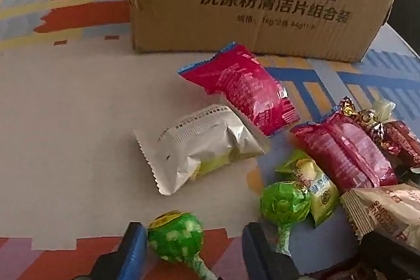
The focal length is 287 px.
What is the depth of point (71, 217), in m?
0.14
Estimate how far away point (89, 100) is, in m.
0.19
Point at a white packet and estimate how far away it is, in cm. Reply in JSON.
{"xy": [202, 148], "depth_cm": 14.4}
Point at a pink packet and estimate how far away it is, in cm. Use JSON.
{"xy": [244, 87], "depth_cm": 16.5}
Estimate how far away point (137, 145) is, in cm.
17.2
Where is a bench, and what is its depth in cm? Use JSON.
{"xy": [11, 130], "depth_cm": 17.0}
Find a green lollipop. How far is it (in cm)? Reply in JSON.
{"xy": [177, 234], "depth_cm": 11.8}
